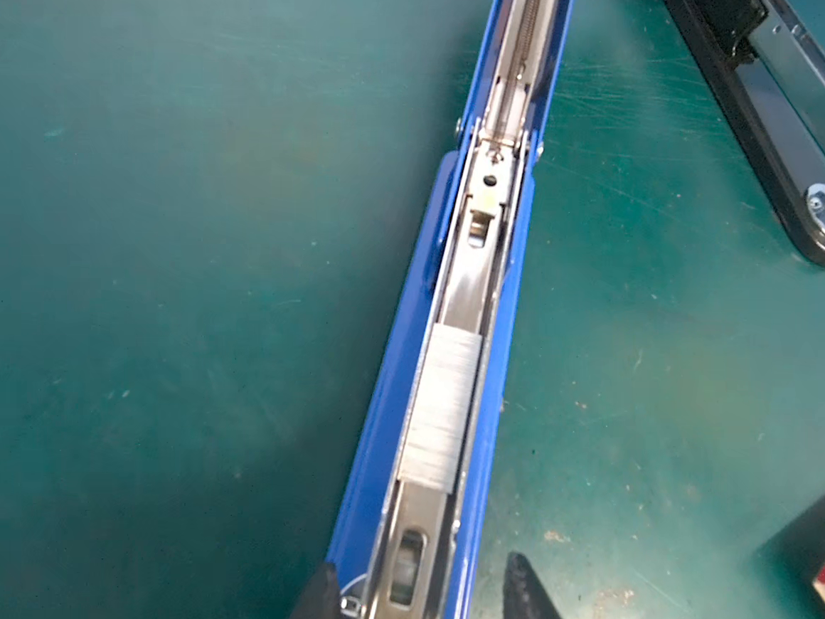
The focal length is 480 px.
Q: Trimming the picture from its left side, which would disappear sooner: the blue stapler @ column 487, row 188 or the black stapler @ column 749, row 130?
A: the blue stapler
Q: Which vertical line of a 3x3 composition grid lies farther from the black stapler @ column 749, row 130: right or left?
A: left
